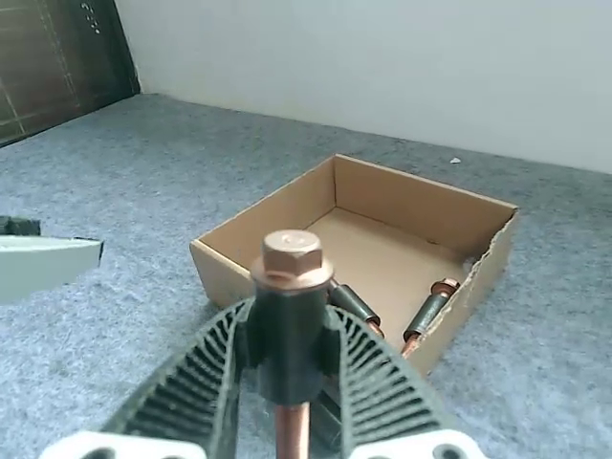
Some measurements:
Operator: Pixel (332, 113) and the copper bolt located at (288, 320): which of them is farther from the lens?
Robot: pixel (332, 113)
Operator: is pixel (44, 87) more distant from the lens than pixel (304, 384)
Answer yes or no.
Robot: Yes
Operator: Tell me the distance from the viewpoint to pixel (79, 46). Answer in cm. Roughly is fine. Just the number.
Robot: 63
